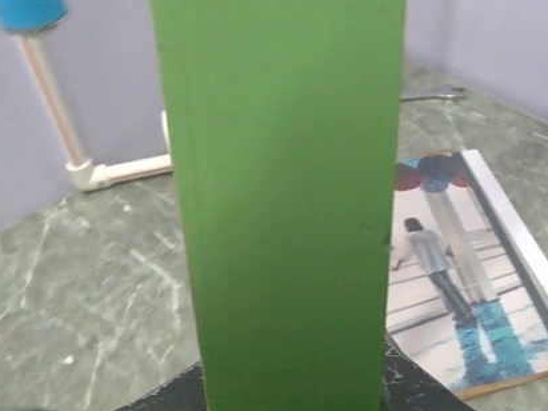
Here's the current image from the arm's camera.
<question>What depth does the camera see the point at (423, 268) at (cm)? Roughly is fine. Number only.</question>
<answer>70</answer>
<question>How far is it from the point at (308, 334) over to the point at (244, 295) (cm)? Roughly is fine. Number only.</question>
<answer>1</answer>
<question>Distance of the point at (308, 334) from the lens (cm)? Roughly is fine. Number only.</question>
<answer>6</answer>
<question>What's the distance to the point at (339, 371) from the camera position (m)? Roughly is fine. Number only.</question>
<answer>0.07</answer>
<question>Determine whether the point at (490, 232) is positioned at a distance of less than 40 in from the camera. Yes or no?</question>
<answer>yes</answer>
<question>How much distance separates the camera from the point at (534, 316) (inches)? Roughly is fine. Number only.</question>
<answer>25</answer>
